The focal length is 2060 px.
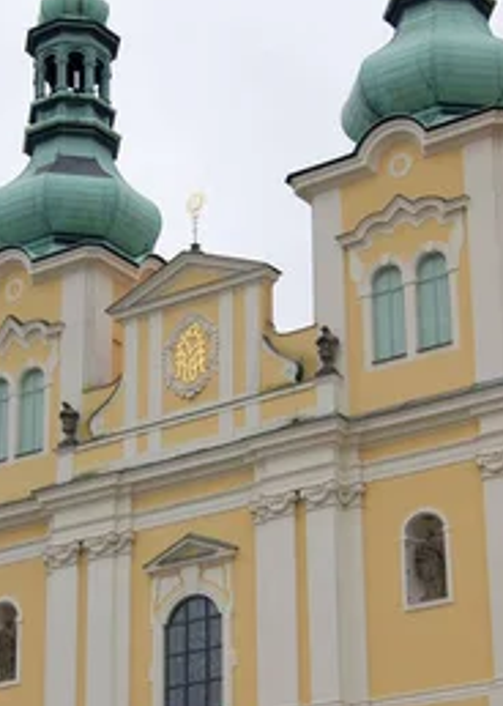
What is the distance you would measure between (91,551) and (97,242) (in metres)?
6.97

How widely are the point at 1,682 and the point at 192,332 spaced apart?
7.54 meters

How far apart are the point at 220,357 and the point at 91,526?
396 centimetres

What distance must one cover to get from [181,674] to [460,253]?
875 centimetres

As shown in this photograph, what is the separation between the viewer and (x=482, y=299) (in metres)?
34.7

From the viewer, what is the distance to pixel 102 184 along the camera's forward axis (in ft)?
139

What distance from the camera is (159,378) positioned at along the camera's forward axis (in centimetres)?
3815

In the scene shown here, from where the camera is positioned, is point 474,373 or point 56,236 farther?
point 56,236

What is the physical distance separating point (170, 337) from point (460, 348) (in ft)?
20.1

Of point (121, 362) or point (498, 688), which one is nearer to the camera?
point (498, 688)

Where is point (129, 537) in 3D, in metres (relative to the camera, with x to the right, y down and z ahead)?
(-2.21, 3.35, 37.42)

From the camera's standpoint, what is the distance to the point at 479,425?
111 ft

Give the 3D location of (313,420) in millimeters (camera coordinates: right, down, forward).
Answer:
(1045, 1138, 35092)

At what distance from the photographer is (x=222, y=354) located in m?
37.4

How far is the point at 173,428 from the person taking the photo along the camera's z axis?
123 ft

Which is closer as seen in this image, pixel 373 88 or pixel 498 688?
pixel 498 688

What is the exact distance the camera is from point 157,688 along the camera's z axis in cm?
3607

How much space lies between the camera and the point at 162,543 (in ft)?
121

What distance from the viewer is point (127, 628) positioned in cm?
3687

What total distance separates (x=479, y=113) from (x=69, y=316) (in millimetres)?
9479

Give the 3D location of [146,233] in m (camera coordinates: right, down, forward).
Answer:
(-2.15, -2.42, 42.38)
